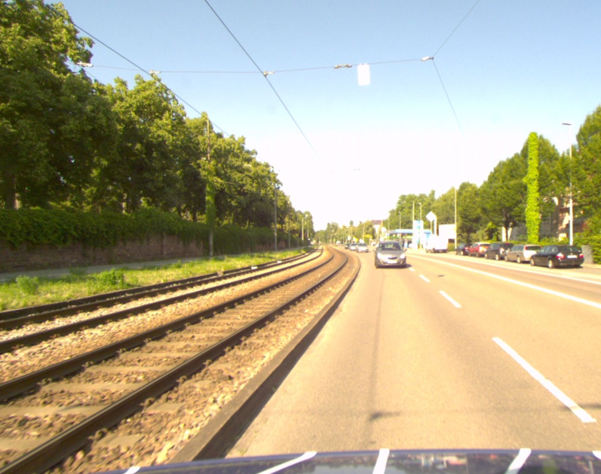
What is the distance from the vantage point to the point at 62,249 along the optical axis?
23.2 meters

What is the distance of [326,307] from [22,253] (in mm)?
16311

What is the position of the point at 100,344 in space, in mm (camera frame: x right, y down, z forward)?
(-3168, 1800, 7737)

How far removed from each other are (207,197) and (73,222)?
26.8 meters

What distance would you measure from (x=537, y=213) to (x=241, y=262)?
87.7 feet

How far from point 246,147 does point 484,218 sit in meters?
34.6

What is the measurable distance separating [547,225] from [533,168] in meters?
12.5

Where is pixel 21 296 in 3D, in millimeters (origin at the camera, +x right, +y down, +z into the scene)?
(-6364, 1433, 11441)

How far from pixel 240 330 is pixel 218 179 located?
39743 mm

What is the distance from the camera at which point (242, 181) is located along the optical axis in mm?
58443

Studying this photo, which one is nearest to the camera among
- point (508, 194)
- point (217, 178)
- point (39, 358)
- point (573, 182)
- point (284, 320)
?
point (39, 358)

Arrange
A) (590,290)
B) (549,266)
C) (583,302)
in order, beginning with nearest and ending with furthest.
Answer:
(583,302) < (590,290) < (549,266)

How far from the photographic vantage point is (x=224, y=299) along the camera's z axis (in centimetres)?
1294

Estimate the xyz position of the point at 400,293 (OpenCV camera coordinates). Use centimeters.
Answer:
(337, 186, 1322)

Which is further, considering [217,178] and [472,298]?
[217,178]

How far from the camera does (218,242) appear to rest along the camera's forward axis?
42542mm

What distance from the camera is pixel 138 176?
37.2m

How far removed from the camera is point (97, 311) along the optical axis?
1108 centimetres

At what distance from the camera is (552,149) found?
36.3 m

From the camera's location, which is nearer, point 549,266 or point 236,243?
point 549,266

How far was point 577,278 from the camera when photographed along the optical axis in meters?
19.2

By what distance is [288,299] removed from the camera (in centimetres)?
1269

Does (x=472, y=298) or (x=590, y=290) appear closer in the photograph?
(x=472, y=298)
